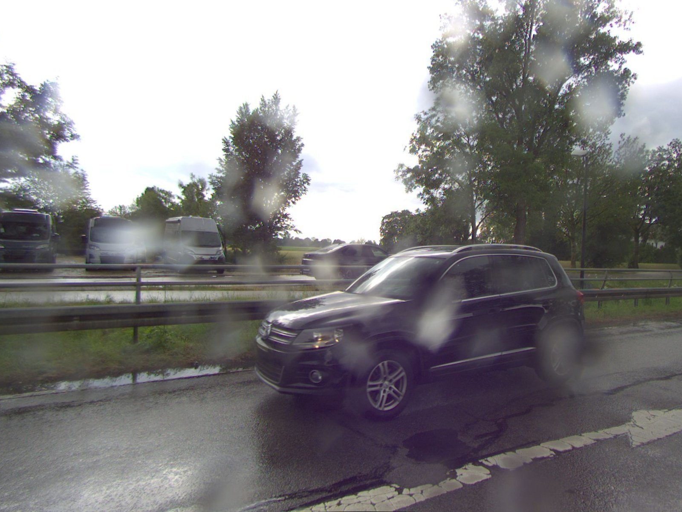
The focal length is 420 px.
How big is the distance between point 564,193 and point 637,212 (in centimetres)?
979

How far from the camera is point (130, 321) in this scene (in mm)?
6049

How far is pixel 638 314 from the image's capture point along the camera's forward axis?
11070 millimetres

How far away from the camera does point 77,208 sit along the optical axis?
5293 centimetres

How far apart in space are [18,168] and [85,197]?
1646 inches

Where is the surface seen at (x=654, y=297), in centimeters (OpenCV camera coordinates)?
(1140, 145, 1456)

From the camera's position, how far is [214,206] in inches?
1475

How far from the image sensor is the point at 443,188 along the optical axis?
2858 cm

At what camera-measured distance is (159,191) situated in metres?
32.4

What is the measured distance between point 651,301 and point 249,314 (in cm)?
1323

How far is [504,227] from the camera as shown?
119 ft

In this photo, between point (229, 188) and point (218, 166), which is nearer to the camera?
point (229, 188)

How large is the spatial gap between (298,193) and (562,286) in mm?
30065

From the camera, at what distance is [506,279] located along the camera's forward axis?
532 cm

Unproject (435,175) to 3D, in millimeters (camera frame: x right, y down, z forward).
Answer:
(6723, -5476, 29399)

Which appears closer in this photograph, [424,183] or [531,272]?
[531,272]

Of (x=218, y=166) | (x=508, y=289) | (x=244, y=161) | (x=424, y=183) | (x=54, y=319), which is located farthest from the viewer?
(x=218, y=166)

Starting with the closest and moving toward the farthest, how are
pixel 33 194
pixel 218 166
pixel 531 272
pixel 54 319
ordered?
pixel 531 272
pixel 54 319
pixel 218 166
pixel 33 194

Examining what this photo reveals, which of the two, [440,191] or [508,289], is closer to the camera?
[508,289]

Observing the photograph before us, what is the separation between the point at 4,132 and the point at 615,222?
48.3 m

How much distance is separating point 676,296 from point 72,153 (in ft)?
81.5

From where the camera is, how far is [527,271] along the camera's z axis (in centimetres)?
530

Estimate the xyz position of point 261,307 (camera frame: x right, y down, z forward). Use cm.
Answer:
(-130, 81, 695)
